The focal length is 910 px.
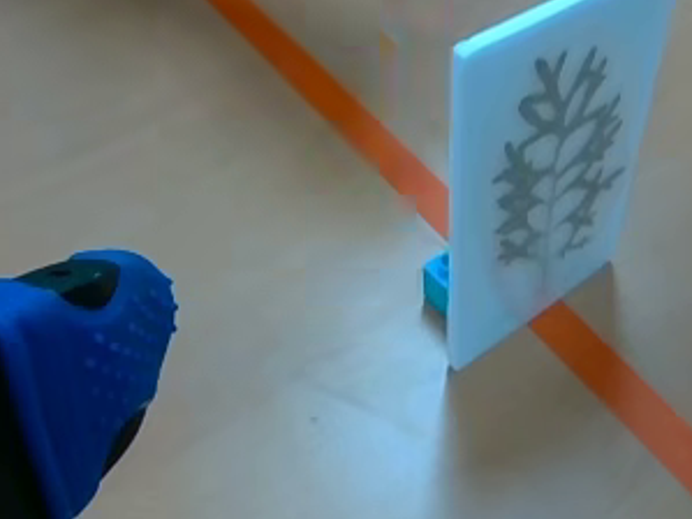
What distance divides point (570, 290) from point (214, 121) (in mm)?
187

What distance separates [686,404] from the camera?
0.330 m

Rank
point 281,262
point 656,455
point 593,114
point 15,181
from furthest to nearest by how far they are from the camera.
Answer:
point 15,181 → point 281,262 → point 656,455 → point 593,114

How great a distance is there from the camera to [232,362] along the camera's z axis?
35.8 cm

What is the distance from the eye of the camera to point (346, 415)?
0.340 meters

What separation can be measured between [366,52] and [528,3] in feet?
0.309

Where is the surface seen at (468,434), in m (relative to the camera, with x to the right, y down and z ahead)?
(0.045, 0.064, 0.331)

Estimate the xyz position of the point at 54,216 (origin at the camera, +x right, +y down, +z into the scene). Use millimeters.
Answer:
(-124, -19, 409)

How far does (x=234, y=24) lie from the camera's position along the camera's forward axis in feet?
1.577

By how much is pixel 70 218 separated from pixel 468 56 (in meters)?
0.230

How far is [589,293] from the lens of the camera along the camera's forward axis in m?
0.364

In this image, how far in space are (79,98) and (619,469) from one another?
303mm

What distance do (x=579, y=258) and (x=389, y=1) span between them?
0.205 m

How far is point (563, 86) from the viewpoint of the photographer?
0.887 feet

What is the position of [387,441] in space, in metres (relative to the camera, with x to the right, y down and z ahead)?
(0.016, 0.066, 0.333)

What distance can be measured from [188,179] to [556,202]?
178 mm

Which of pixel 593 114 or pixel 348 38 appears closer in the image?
pixel 593 114

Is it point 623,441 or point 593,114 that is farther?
point 623,441

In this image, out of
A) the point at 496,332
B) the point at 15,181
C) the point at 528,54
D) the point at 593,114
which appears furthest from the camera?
the point at 15,181

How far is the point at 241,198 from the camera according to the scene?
409 mm

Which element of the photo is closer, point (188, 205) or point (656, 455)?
point (656, 455)

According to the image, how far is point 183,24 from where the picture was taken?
483mm

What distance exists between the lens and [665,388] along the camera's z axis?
33.5 cm
